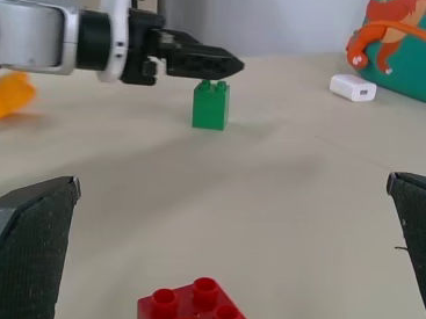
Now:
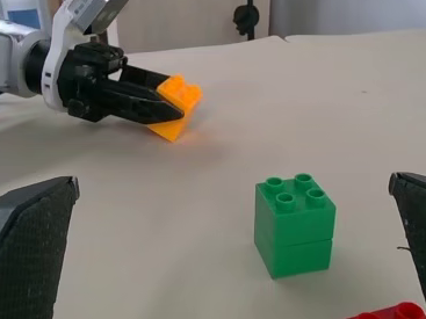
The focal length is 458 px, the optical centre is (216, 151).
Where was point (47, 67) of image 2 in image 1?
moved
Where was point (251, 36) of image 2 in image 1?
hidden
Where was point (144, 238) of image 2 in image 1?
out of view
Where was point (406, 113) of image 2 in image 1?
[262, 126]
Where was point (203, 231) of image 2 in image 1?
hidden
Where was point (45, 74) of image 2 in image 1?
moved
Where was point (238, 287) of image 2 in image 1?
[70, 286]
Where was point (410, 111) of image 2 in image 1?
[265, 125]
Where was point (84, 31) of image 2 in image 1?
moved
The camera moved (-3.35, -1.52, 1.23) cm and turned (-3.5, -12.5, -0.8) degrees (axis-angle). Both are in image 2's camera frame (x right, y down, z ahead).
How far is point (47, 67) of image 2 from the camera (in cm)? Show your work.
Same point in image 1: it moved, so can't triangulate
Depth ≈ 36.2 cm
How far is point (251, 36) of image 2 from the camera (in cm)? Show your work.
Same point in image 1: hidden, so can't triangulate
Depth ≈ 114.0 cm
